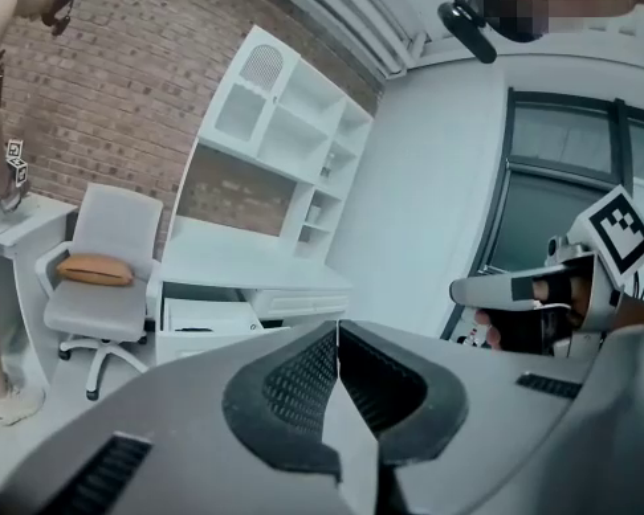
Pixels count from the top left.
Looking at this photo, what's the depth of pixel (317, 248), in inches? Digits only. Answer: 58.3
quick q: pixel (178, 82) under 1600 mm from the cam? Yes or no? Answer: Yes
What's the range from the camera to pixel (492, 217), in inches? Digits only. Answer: 43.0
